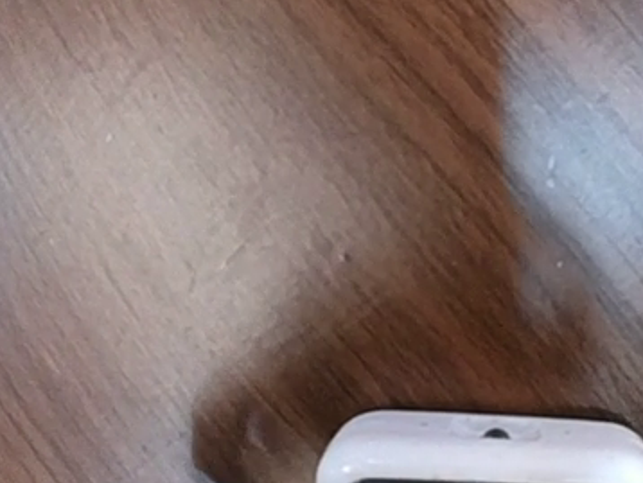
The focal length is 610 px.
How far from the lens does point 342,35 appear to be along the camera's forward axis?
0.092 m

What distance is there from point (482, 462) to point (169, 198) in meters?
0.067

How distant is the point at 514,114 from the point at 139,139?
6.4 centimetres

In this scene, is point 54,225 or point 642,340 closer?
point 642,340

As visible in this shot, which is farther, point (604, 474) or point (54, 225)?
point (54, 225)

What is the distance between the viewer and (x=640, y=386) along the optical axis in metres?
0.088

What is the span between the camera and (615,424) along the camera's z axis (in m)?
0.089

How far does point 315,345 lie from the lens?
4.02 inches

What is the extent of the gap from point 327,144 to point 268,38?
0.066ft

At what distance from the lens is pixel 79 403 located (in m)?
0.120

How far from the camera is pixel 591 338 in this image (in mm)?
89

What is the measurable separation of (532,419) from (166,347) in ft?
0.217

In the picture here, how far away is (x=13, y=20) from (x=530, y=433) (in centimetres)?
12.3

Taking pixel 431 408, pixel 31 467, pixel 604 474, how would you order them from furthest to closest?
pixel 31 467 > pixel 431 408 > pixel 604 474

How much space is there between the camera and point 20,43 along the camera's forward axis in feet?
0.359

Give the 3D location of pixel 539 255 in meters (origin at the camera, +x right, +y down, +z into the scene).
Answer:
(0.033, 0.002, 0.090)

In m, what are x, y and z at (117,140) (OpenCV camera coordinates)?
(-0.037, -0.018, 0.106)

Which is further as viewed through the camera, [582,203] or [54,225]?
[54,225]

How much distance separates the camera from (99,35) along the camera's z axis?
104 millimetres

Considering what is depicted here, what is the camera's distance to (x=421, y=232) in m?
0.094

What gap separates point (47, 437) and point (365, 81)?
0.103m

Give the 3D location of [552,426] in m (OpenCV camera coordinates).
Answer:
(0.036, 0.030, 0.089)

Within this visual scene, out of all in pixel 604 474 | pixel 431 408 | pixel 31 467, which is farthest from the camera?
pixel 31 467
